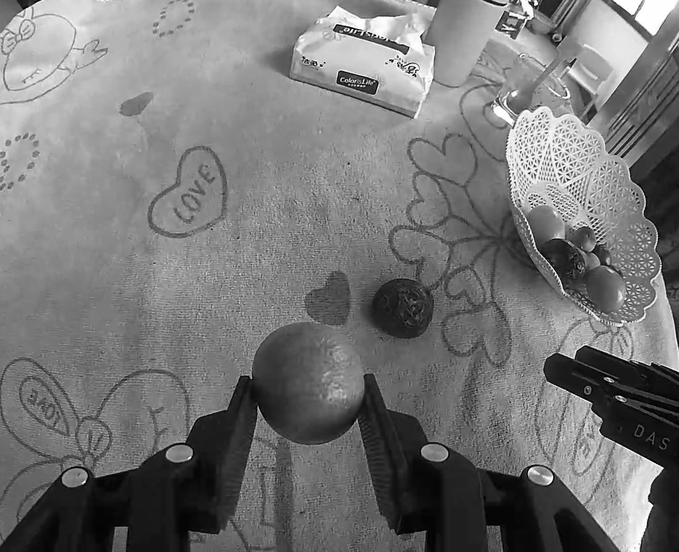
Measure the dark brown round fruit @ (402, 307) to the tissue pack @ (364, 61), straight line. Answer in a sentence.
The distance is about 21.8 cm.
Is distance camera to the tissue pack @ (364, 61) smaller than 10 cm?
No
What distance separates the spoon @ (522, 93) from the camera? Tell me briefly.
33.2 cm.
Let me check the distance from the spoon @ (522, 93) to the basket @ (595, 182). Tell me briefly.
12.8 cm
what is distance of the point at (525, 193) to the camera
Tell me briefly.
31.2 cm.
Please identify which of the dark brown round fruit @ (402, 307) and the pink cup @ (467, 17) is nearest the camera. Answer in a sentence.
The dark brown round fruit is the nearer one.
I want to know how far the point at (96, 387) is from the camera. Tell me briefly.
Depth: 17.8 cm.
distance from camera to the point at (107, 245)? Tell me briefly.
Roughly 21.3 cm from the viewpoint.
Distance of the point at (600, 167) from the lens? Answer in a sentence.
It's roughly 30.8 cm from the lens.
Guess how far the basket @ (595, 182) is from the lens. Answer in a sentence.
Its depth is about 31.7 cm.
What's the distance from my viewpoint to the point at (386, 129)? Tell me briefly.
Looks like 30.1 cm.
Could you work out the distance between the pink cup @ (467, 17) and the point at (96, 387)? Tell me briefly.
Around 44.6 cm, point to point.
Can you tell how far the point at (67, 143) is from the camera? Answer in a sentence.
I'd say 23.2 cm.
